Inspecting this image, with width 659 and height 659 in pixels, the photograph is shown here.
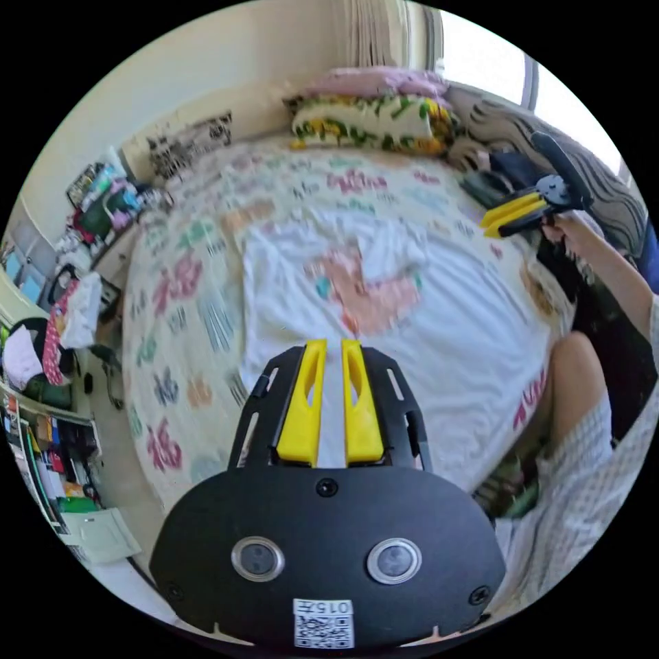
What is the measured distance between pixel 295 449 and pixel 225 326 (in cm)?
41.7

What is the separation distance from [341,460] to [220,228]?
77.2cm

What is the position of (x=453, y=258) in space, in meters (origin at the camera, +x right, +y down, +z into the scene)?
(0.331, -0.211, 0.439)

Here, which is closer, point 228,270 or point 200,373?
point 200,373

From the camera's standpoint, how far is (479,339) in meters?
0.356

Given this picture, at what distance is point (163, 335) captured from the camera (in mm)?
412

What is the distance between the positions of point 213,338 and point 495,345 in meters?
0.647

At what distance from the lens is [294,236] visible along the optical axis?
1.623 ft

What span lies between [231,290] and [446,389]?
537 millimetres

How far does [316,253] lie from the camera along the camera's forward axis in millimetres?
464

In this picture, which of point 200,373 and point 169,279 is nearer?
point 200,373

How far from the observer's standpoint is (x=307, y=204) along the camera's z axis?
55.4 cm

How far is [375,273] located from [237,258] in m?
0.380

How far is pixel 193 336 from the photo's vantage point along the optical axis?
15.74 inches

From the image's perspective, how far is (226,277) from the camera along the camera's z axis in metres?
0.459

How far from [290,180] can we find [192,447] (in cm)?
96.5

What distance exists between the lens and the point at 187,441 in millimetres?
316

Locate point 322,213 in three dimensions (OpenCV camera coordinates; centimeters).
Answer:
(-2.7, -38.0, 52.7)

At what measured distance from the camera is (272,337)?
1.269 ft

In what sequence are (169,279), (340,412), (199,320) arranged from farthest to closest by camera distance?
(169,279), (199,320), (340,412)

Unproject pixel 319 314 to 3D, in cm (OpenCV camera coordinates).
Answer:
(-2.5, -4.6, 40.1)

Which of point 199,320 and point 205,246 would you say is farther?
point 205,246

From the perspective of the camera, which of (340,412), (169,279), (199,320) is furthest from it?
(169,279)
